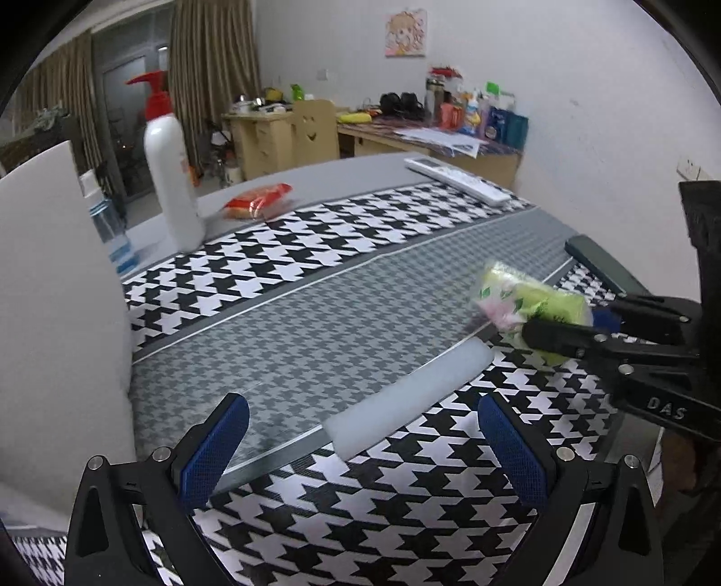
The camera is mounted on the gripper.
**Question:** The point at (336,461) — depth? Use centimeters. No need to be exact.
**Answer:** 12

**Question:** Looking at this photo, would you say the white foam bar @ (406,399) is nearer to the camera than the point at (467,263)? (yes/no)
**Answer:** Yes.

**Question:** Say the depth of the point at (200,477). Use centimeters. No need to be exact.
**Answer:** 6

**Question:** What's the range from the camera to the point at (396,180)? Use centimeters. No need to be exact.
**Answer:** 36

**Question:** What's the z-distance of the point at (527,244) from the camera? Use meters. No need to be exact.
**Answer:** 0.26

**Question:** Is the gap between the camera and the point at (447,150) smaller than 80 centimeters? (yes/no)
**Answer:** Yes.

